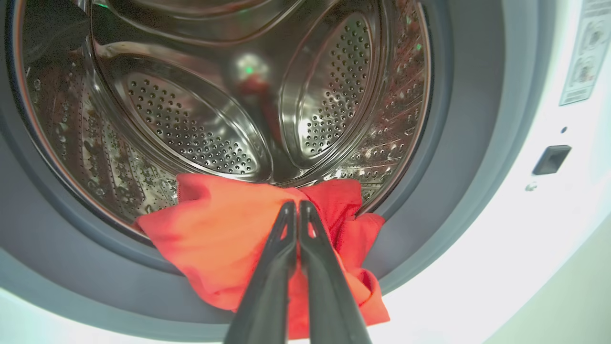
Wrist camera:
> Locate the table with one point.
Not in frame
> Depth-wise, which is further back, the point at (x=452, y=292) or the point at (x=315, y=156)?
The point at (x=315, y=156)
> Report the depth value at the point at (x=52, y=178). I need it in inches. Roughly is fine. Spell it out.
Seven inches
